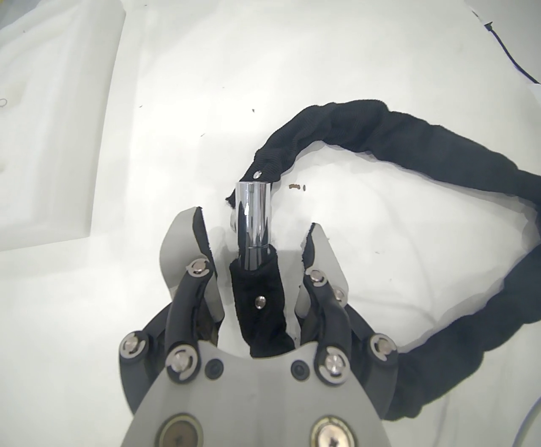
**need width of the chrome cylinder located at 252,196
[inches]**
0.8

